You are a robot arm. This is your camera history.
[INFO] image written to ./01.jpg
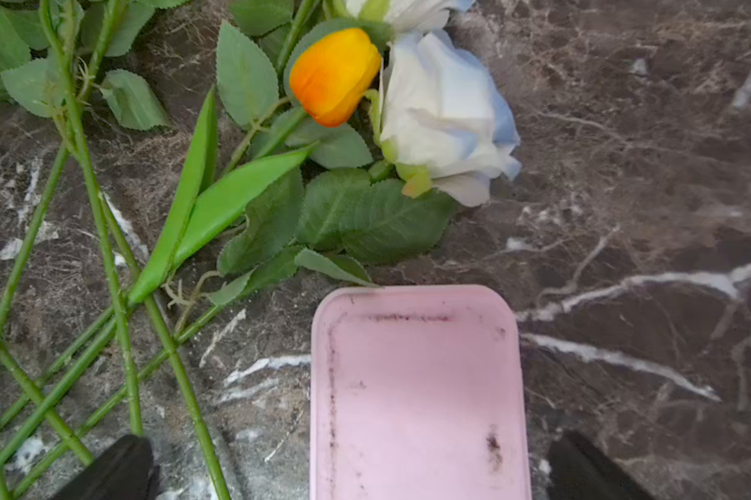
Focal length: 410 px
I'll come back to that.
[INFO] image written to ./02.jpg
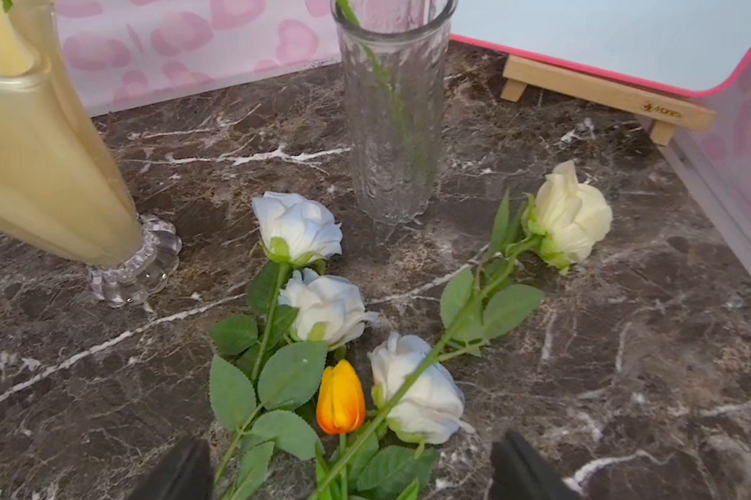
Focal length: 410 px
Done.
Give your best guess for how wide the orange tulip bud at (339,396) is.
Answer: 3.2 cm
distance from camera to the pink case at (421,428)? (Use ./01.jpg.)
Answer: 17.6 cm
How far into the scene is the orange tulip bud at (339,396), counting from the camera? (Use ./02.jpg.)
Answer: 28.9 cm
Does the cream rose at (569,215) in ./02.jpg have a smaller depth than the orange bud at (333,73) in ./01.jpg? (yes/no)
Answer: no
